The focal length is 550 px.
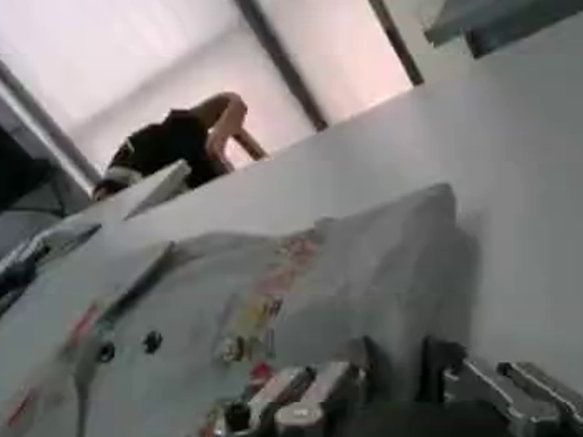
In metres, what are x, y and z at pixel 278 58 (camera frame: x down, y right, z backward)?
(-0.527, -0.037, -1.881)

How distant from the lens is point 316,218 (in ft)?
1.362

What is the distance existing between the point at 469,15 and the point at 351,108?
0.939 meters

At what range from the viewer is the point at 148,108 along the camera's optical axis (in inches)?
90.88

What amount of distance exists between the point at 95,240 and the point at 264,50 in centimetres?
120.9

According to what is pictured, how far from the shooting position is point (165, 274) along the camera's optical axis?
18.20 inches

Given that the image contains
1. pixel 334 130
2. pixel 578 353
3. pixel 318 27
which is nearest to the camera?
pixel 578 353

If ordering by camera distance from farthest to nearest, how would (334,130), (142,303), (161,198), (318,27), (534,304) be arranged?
(318,27), (161,198), (334,130), (142,303), (534,304)

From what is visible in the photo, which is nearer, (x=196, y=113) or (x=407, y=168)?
(x=407, y=168)

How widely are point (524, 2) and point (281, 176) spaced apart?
623mm

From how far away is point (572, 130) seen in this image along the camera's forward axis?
0.950 feet

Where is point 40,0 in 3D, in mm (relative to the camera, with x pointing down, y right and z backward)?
(-786, -893, -2200)

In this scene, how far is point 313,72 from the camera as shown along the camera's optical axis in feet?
6.137

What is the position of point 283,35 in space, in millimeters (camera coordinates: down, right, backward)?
(-592, -20, -1841)

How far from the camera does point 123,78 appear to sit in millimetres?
2265

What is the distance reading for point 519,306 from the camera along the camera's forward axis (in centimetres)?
20.4

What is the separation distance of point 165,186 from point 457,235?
0.744 metres

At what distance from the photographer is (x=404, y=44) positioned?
0.959m

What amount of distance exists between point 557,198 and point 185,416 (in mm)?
214

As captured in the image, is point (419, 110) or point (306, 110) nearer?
point (419, 110)

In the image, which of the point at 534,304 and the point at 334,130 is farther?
the point at 334,130

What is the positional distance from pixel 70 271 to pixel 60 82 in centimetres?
183.3

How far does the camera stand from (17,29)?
233.1 centimetres
